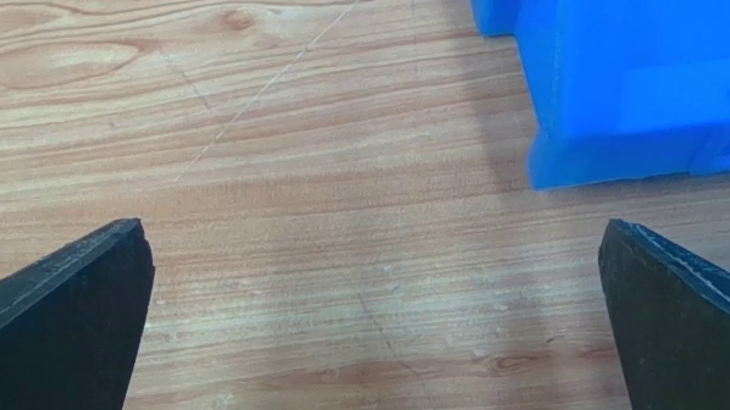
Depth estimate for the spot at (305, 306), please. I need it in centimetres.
20.9 cm
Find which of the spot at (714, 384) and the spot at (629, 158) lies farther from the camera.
the spot at (629, 158)
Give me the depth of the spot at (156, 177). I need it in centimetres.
22.2 cm
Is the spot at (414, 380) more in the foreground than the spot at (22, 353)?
no
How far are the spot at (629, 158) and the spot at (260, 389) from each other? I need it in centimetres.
10.7 cm
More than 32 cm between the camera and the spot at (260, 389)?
no
